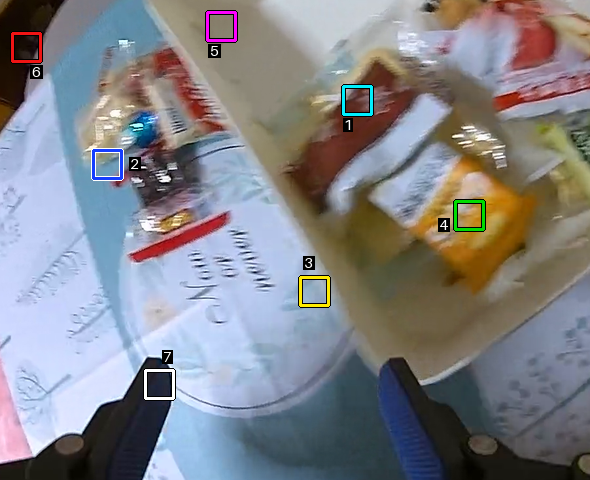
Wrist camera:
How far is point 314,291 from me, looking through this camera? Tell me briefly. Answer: Approximately 10.1 in.
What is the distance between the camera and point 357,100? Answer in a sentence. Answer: It's about 7.4 in away.
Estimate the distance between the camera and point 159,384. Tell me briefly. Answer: 3.8 in from the camera.
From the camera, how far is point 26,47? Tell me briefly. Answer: Around 47.7 in.
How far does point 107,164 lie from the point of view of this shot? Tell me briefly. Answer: Approximately 13.5 in.
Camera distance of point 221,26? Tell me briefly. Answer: 11.9 in, roughly.
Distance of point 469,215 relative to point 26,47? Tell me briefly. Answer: Straight line: 68.3 in.
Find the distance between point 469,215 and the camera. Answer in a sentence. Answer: It's 6.7 in away.
